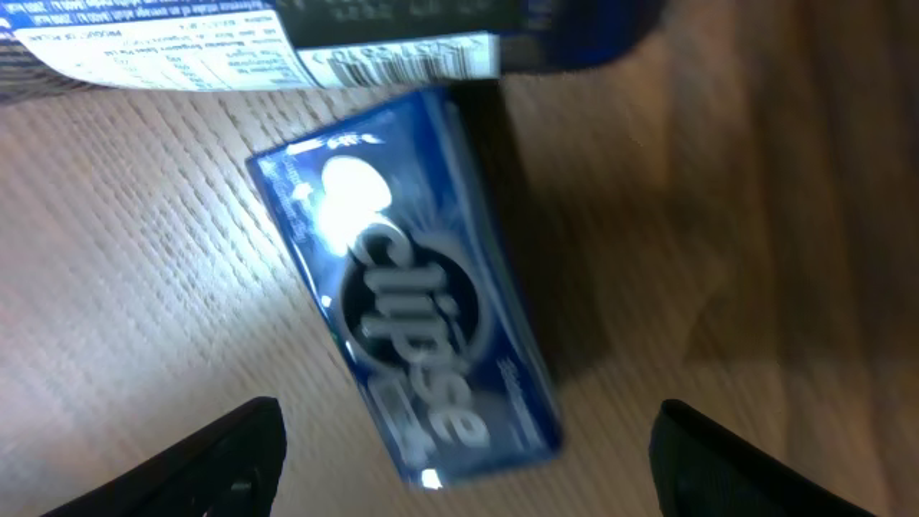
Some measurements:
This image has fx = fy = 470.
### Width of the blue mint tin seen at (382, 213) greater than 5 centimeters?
nope

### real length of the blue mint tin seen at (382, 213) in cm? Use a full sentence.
The true length of the blue mint tin seen at (382, 213), not its pixel size, is 7.5 centimeters.

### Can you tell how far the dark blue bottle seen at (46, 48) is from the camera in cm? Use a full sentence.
The dark blue bottle seen at (46, 48) has a depth from the camera of 7.2 centimeters.

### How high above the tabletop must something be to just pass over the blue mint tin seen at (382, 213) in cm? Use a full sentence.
The top of the blue mint tin seen at (382, 213) is 2.4 centimeters above the tabletop.

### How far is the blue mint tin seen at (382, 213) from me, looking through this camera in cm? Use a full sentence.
As far as I can tell, the blue mint tin seen at (382, 213) is 8.2 centimeters from the camera.

